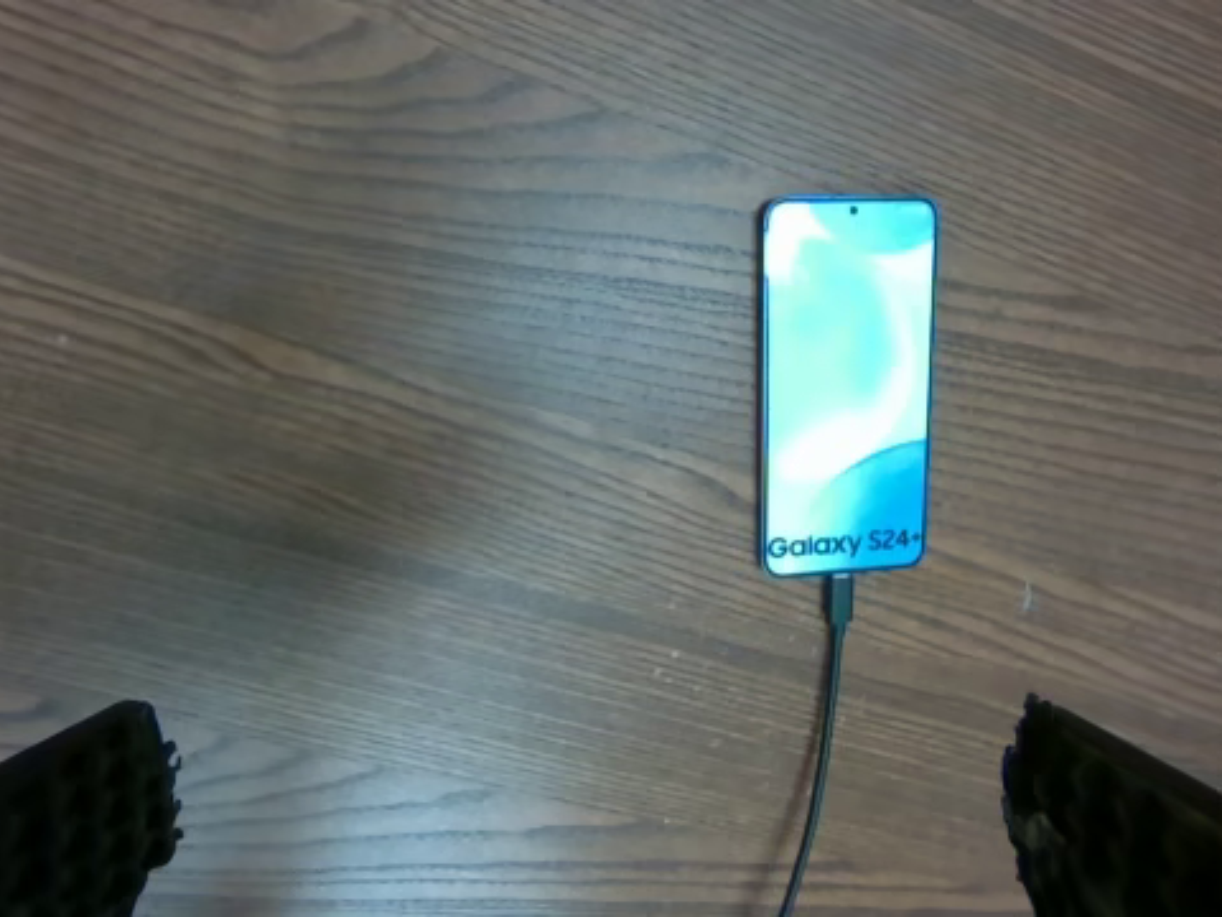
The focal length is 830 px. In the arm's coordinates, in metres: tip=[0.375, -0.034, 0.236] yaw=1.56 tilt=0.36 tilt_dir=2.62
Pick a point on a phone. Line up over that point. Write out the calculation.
Phone: pixel (849, 385)
Going straight down, the gripper lands at: (456, 456)
Gap right in the image ~ 0.162 m
Gap up in the image ~ 0.029 m
Image right, in the arm's axes = (cos(yaw), sin(yaw)) = (cos(1.56), sin(1.56)) = (0.011, 1.000)
Image up, in the arm's axes = (-sin(yaw), cos(yaw)) = (-1.000, 0.011)
Move = gap right * image right + gap up * image up = 0.162 * (0.011, 1.000) + 0.029 * (-1.000, 0.011) = (-0.027, 0.162) m
Goal = tip + move = (0.375, -0.034) + (-0.027, 0.162) = (0.348, 0.128) m
Length of the move = sqrt((-0.027)**2 + 0.162**2) = 0.164 m
Lined up before moving (within 0.02 m)? 0.164 >= 0.02, so no
